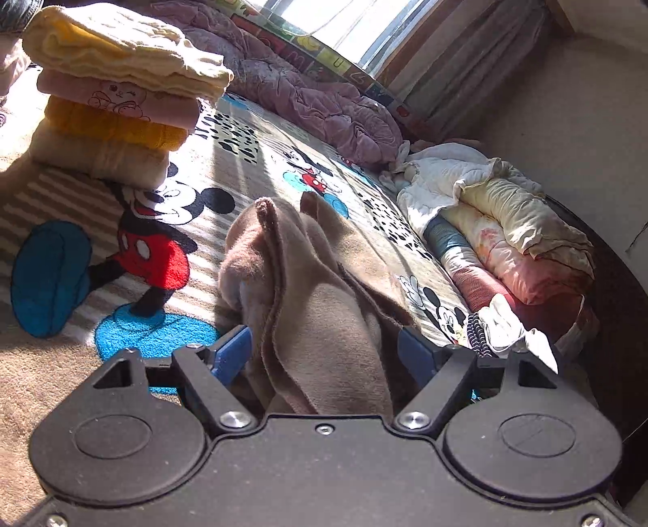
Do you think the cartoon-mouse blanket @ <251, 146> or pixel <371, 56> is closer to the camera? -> the cartoon-mouse blanket @ <251, 146>
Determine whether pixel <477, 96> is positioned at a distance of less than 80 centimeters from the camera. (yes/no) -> no
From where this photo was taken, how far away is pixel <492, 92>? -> 153.9 centimeters
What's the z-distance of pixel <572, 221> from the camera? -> 105.7 centimeters
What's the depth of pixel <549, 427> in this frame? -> 4.6 centimeters
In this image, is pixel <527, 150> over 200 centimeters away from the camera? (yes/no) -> no
